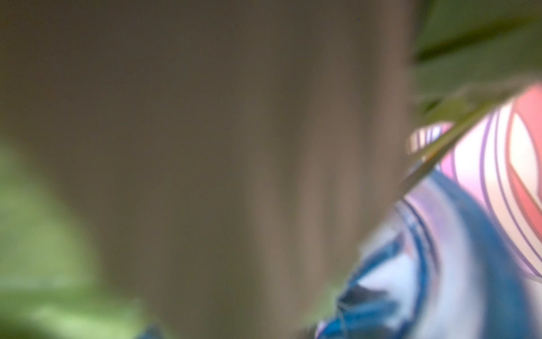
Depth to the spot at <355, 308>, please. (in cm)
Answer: 21.6 cm
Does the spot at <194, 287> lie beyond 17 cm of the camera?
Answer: No
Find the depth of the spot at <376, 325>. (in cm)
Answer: 19.9 cm
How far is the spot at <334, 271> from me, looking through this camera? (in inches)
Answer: 3.1 in
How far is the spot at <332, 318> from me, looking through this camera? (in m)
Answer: 0.080 m
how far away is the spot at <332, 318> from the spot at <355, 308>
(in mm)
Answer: 181 mm
